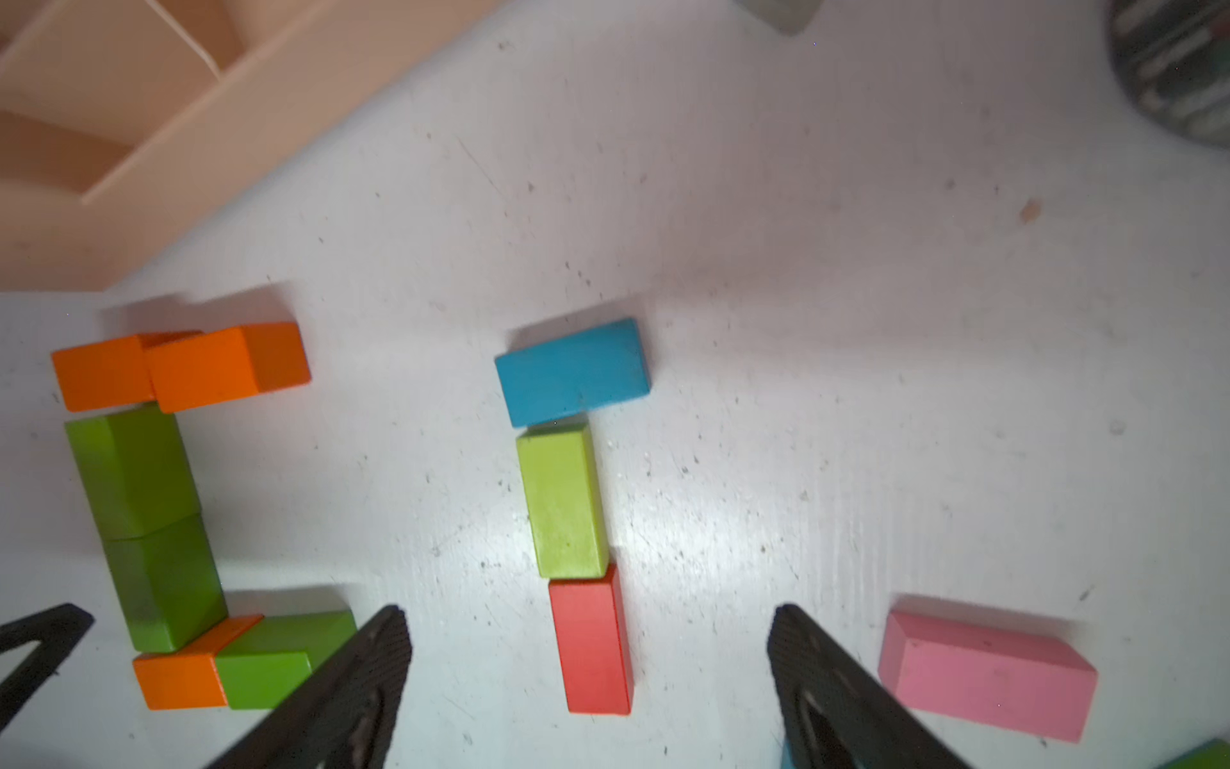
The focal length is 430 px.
### Any idea how far the red block at (593,642) is from the lime block at (563,500)? Answer in centimetres.
6.3 cm

### What is the real-world size of the red block at (593,642) at its longest? Answer in centimetres.
6.2 cm

### Could you tell me how long the lime block at (563,500) is in the real world? Answer in centimetres.
6.4 cm

### Test: the red block at (593,642) width greater than 1.8 cm? (yes/no)
yes

### To pick up the lime block at (563,500), how wide is it across? Answer in centimetres.
3.2 cm

### Checking: how far is the red block at (593,642) from my camera right now? Answer in centimetres.
19.1 cm

### What is the depth value of the blue block at (573,370)? Answer in centimetres.
17.2 cm

